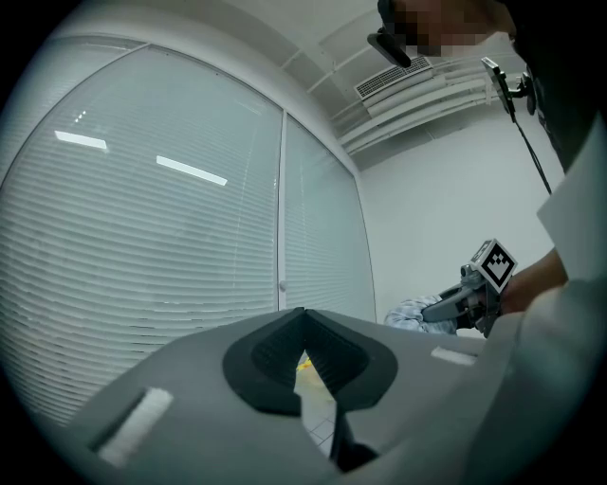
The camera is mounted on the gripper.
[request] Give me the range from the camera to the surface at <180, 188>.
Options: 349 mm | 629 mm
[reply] 349 mm
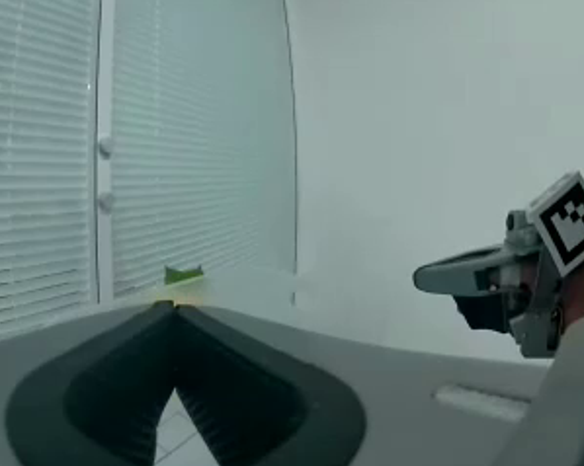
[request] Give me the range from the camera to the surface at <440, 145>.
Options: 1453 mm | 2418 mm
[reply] 1453 mm
